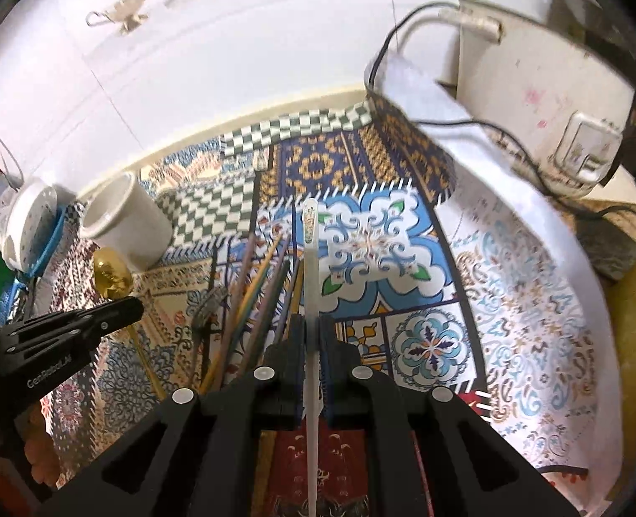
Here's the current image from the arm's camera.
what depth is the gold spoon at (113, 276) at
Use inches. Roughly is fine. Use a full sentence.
Relative to the camera, the gold spoon at (113, 276) sits at a depth of 6 inches.
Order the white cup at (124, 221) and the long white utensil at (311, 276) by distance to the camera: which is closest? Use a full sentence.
Between the white cup at (124, 221) and the long white utensil at (311, 276), the one closer to the camera is the long white utensil.
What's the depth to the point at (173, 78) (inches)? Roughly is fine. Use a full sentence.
From the lens, the point at (173, 78) is about 10 inches away.
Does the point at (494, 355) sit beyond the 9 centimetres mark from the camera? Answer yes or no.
Yes.
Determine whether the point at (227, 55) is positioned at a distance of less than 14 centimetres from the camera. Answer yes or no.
No.
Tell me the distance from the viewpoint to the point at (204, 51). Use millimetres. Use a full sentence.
From the lens, the point at (204, 51) is about 240 millimetres away.
